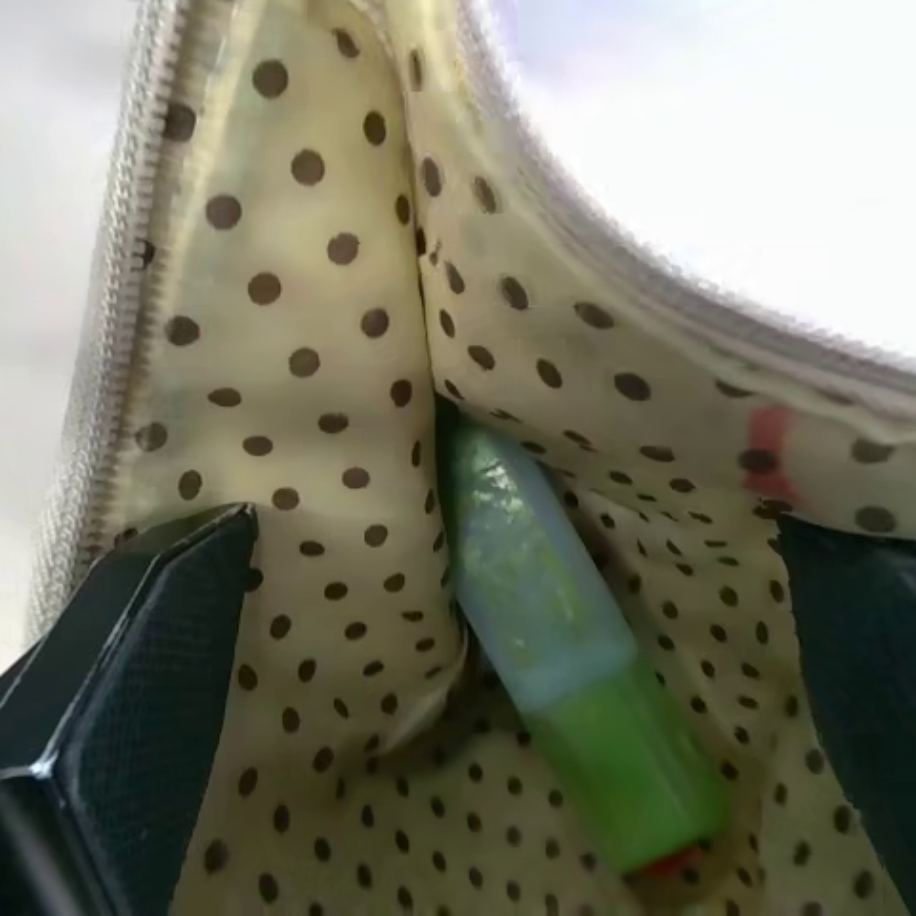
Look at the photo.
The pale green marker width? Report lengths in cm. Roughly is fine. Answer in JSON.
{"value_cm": 2}
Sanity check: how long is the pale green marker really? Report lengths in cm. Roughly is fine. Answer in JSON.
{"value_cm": 7}
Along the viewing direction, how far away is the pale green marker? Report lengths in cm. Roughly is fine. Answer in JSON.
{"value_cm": 11}
